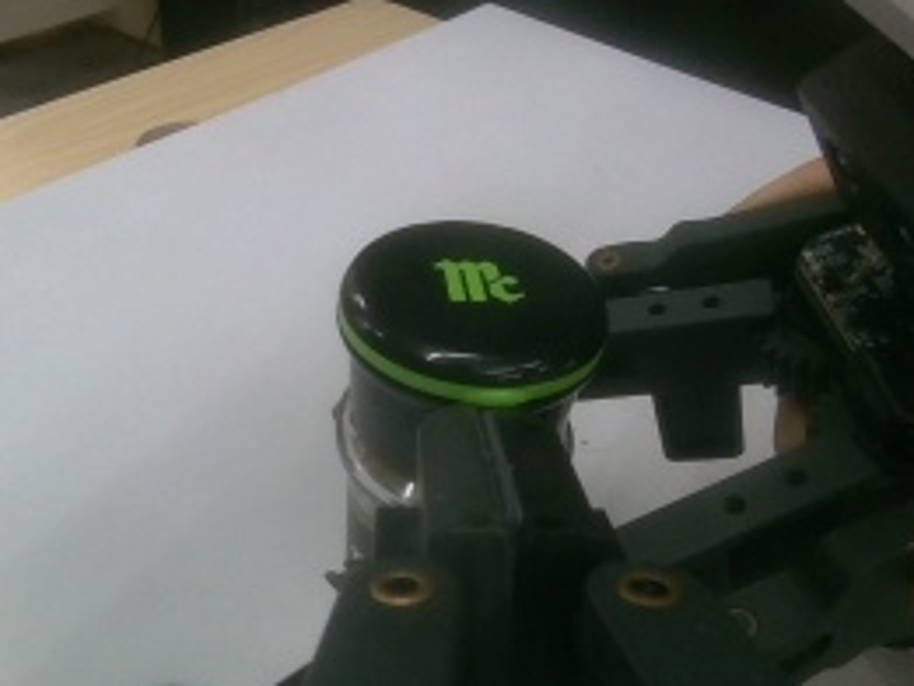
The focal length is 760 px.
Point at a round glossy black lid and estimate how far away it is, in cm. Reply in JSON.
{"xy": [471, 306], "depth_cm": 9.4}
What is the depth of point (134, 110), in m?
0.415
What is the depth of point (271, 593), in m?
0.199
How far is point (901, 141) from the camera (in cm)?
9.4
